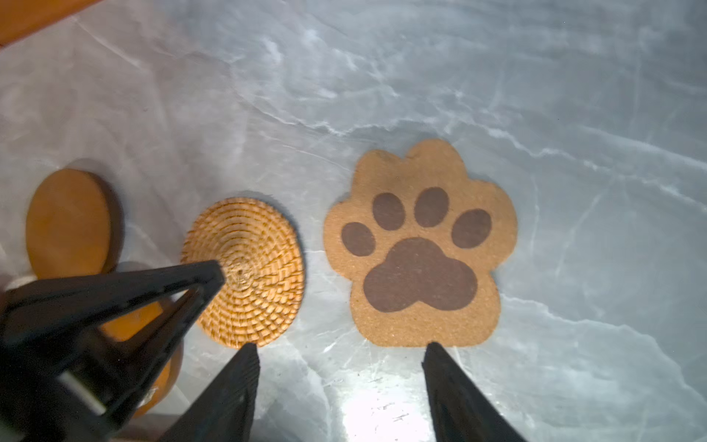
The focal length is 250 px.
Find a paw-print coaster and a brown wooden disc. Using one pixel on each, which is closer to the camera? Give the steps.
Paw-print coaster: at (421, 245), depth ~ 15.6 cm
Brown wooden disc: at (66, 226), depth ~ 22.4 cm
Depths: 15.6 < 22.4
Closer: paw-print coaster
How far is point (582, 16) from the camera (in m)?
0.145
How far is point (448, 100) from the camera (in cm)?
16.1
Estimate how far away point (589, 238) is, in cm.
14.1
